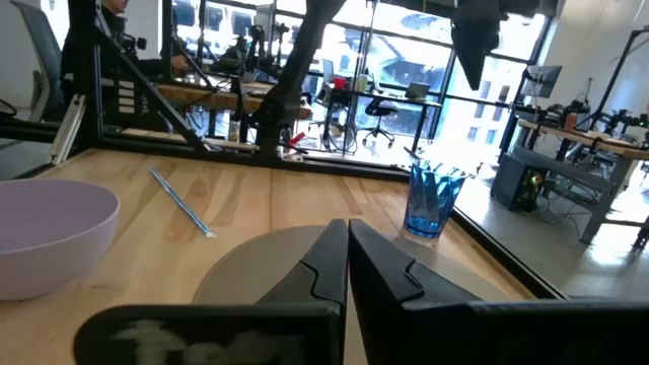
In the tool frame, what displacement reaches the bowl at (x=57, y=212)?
left 30.2 cm, then down 10.3 cm, then forward 22.5 cm

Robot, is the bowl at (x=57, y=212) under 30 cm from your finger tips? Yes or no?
no

